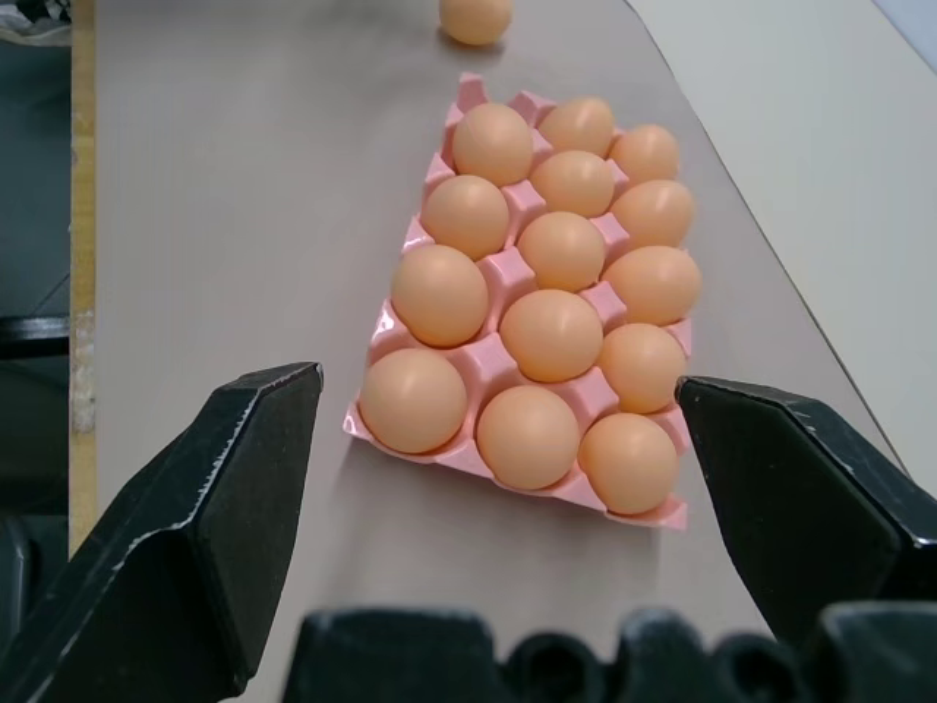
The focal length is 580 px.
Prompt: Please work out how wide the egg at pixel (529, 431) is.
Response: ~1.4 in

